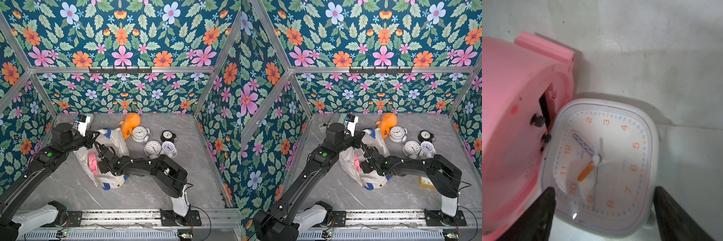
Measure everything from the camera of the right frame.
Distance from the claw tips to the white clock at (601, 163) is estimated at 0.8 in.
